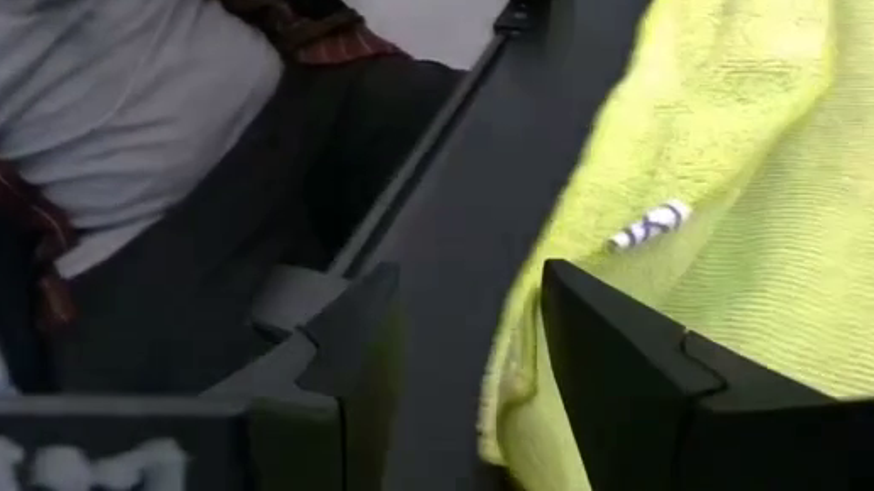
Operator: Test item: indicate whether the cloth @ (774, 124) is located left or right of the gripper.
Robot: From what I can see, right.
Operator: How far ahead of the fingertips is the cloth @ (774, 124), measured along the gripper's pointing direction (cm)?
Robot: About 8.8 cm, forward only.
